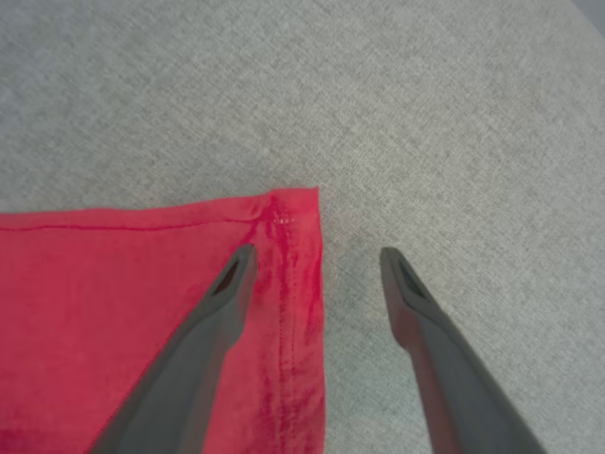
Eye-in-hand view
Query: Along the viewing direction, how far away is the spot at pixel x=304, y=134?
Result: 12.6 cm
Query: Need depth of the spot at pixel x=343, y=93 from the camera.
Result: 12.8 cm
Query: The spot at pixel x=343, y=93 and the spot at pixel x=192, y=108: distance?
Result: 6.1 cm
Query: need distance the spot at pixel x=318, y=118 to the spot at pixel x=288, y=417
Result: 12.5 cm
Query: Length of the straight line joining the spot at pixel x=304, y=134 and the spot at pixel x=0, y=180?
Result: 11.6 cm
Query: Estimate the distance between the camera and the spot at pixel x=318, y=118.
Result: 12.7 cm
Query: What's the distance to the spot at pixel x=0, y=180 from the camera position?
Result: 11.2 cm
